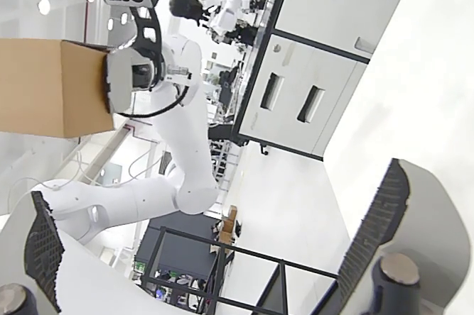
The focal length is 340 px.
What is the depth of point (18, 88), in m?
0.281
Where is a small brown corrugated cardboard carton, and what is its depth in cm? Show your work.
Position in the image: (47, 86)
Edges: (51, 40), (51, 135)
Size in pixels = 135 - 40 = 95 px
Actual size: about 7.7 cm
Distance = focal length * actual size / size in pixels = 340 * 7.7 / 95 = 27.6 cm
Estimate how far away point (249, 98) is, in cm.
111.0
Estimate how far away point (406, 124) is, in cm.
53.3
